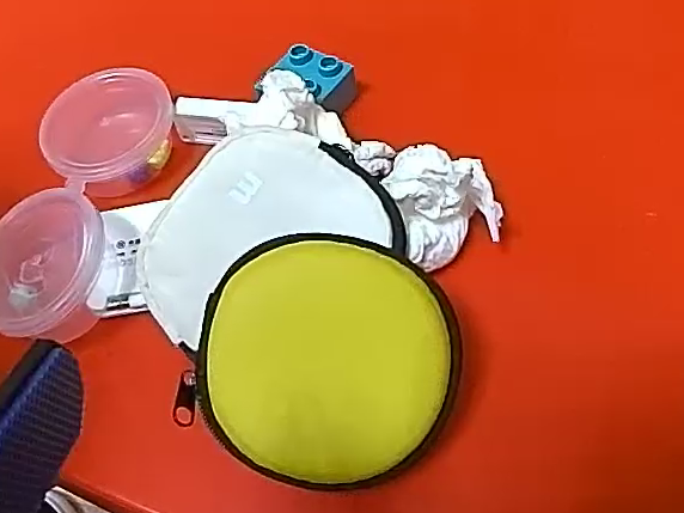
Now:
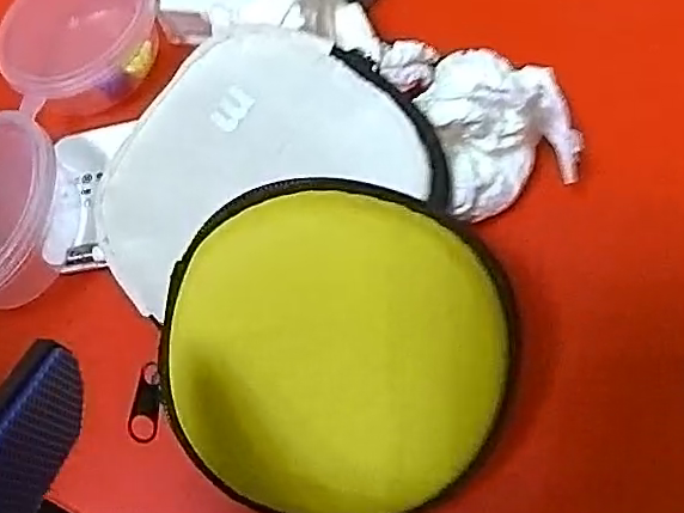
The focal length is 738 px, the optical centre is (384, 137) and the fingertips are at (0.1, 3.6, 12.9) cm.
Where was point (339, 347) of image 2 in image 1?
[331, 347]
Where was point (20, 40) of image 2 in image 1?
[60, 133]
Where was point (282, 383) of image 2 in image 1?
[291, 372]
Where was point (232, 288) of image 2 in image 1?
[252, 310]
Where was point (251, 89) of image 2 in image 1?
[260, 173]
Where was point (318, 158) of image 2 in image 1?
[312, 221]
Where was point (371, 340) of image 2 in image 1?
[353, 342]
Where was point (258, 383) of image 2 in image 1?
[274, 372]
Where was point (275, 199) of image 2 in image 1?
[283, 246]
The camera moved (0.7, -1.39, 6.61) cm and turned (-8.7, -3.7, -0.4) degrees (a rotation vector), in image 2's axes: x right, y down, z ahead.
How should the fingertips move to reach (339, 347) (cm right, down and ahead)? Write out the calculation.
Match in image 1: (331, 347)
Lens distortion: small
Without the rotation = (331, 347) rotated by (8.7, 3.7, 0.4) degrees = (379, 229)
Disparity in y = 229 - 347 = -118 px
Pixels from centre = 229 - 137 = 92 px
Depth = (focal length × move down - pixels from centre × move ahead) / disparity = (738 × (-1.39) - 92 × 6.61) / (-118) = (-1025.82 - 608.12) / (-118) = -1633.94 / (-118) = 13.8 cm
Right of the camera ≈ -0.9 cm
Down from the camera ≈ 4.1 cm
Offset = (right, down, depth) - fingertips = (-0.9, 4.1, 13.8) - (0.1, 3.6, 12.9) = (-1.0, 0.5, 0.9) cm
Is that point where the fingertips would close? maybe
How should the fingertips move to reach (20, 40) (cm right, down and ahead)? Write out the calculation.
Match in image 1: (60, 133)
Lens distortion: too large to triangulate
Depth by eye ≈ 23.3 cm
Right of the camera ≈ -12.7 cm
Down from the camera ≈ -3.4 cm
Offset = (right, down, depth) - fingertips = (-12.7, -3.4, 23.3) - (0.1, 3.6, 12.9) = (-12.8, -7.0, 10.4) cm
Is that point where the fingertips would close? no
